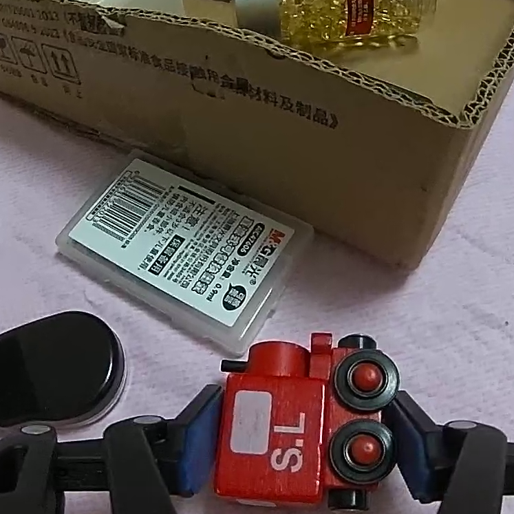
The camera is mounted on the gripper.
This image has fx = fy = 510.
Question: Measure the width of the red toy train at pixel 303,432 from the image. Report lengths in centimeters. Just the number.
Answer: 4.1

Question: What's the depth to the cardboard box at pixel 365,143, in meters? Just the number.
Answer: 0.141

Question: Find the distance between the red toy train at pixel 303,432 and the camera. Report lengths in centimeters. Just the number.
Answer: 12.3

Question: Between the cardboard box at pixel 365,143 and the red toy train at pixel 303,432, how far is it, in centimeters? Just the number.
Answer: 8.0

